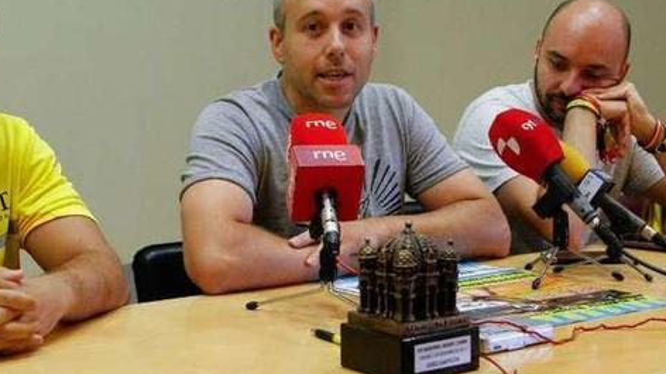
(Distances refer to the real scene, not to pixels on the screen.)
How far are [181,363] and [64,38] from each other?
171 centimetres

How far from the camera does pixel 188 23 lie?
9.60ft

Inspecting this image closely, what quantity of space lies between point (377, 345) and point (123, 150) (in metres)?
1.88

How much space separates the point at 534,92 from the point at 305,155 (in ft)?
3.82

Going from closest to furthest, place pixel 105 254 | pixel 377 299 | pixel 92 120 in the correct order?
pixel 377 299
pixel 105 254
pixel 92 120

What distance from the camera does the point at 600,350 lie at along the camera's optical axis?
1.20 metres

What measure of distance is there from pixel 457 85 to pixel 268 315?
7.93ft

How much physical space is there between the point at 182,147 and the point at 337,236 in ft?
5.55

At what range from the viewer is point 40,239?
5.60 ft

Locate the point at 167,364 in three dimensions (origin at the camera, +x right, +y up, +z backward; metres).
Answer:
(-0.20, -0.22, -1.17)

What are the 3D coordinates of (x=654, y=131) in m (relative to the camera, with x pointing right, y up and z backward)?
(0.72, 0.12, -2.18)

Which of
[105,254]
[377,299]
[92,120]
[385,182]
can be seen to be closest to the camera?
[377,299]

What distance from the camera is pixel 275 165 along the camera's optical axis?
2.00 m

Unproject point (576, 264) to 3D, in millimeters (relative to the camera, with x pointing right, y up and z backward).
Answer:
(453, -145, -1811)

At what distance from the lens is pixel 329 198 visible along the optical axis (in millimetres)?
1434

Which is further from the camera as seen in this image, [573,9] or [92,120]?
[92,120]

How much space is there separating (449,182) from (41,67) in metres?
1.22

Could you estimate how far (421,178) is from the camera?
85.1 inches

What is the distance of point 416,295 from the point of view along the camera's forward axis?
3.62 feet

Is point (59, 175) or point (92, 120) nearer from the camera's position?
point (59, 175)

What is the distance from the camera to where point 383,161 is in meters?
2.14

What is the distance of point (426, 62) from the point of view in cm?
364

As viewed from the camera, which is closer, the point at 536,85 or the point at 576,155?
the point at 576,155
